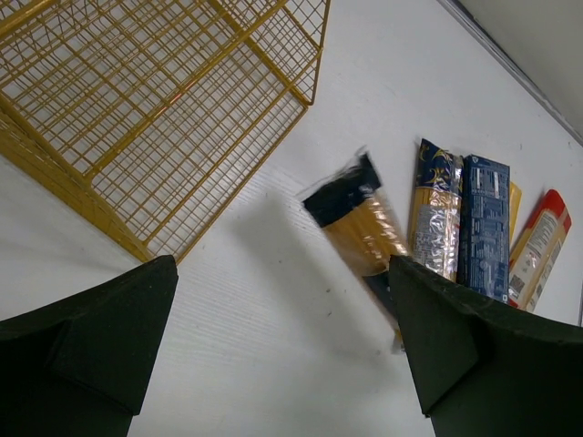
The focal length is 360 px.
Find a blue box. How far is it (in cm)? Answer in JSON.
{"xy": [485, 240], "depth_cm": 48.3}
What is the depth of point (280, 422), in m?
0.37
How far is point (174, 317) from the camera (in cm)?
33.4
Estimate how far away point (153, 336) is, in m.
0.13
